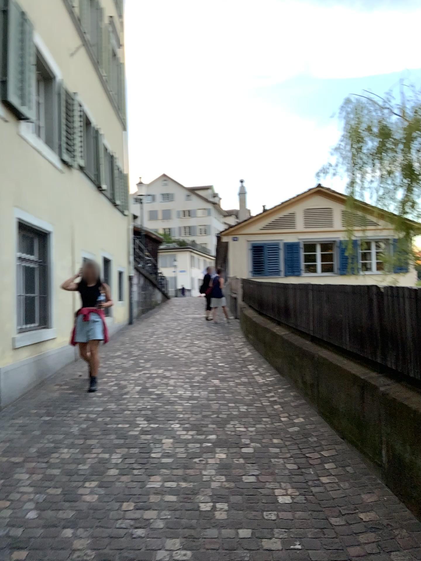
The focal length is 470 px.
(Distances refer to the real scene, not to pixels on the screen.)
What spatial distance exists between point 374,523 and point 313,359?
2122mm

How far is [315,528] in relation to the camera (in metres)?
2.68

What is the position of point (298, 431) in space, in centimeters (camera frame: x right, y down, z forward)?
(79, 140, 417)

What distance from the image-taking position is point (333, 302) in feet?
14.1

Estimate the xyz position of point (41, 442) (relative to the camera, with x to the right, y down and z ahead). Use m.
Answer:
(-1.42, 1.43, 3.98)

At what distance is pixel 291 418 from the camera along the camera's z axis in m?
4.52

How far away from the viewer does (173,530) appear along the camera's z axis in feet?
8.72

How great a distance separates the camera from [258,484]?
3211mm

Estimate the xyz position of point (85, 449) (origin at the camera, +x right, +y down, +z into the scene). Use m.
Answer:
(-1.01, 1.43, 3.83)

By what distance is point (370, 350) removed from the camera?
3520 millimetres

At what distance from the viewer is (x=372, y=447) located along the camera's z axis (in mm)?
3252

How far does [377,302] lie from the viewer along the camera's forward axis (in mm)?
3389

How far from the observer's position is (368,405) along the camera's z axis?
3.33m

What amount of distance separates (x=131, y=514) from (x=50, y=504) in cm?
54

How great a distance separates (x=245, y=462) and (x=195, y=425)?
93 cm
